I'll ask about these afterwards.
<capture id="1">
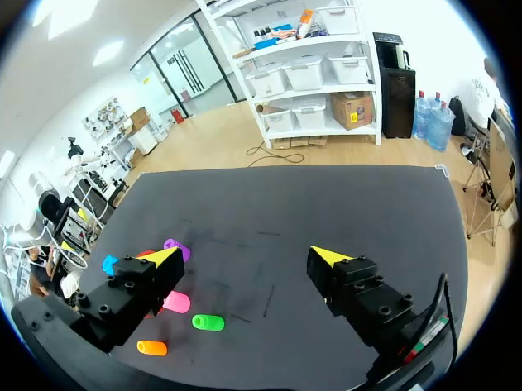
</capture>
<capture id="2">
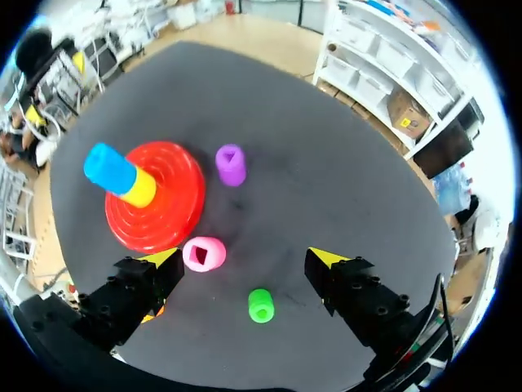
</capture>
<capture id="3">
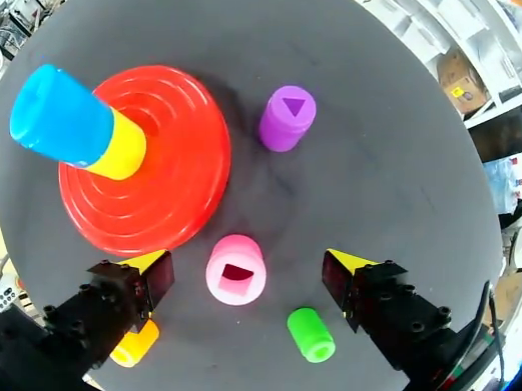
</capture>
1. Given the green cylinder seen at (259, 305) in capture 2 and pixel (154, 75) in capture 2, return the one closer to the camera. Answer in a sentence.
Checking the green cylinder seen at (259, 305) in capture 2 against pixel (154, 75) in capture 2, the one with less depth is the green cylinder seen at (259, 305) in capture 2.
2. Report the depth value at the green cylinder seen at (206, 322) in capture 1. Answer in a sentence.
The estimated depth of the green cylinder seen at (206, 322) in capture 1 from the camera is 19.4 cm.
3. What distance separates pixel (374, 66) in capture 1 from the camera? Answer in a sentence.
The depth of pixel (374, 66) in capture 1 is 78.7 cm.
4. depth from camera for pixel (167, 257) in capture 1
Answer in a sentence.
The distance from the camera to pixel (167, 257) in capture 1 is 8.1 cm.
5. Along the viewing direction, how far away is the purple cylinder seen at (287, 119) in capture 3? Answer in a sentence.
The distance between the lens and the purple cylinder seen at (287, 119) in capture 3 is 12.4 cm.
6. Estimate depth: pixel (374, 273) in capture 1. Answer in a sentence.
The distance from the camera to pixel (374, 273) in capture 1 is 6.8 cm.
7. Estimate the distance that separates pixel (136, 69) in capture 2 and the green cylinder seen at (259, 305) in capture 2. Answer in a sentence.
The estimated distance from the green cylinder seen at (259, 305) in capture 2 to pixel (136, 69) in capture 2 is 69.0 cm.
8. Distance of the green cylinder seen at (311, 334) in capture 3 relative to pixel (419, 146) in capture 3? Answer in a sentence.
The distance separating pixel (419, 146) in capture 3 and the green cylinder seen at (311, 334) in capture 3 is roughly 22.6 cm.
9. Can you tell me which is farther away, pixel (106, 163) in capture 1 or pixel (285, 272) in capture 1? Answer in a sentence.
Of pixel (106, 163) in capture 1 and pixel (285, 272) in capture 1, the one sitting further away is pixel (106, 163) in capture 1.
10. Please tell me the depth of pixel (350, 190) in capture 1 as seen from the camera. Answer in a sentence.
The range from the camera to pixel (350, 190) in capture 1 is 31.5 cm.
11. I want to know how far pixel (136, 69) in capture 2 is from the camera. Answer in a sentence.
Looking through the camera, pixel (136, 69) in capture 2 is about 37.2 cm away.
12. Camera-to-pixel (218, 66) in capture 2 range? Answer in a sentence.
The distance from the camera to pixel (218, 66) in capture 2 comes out to 33.4 cm.
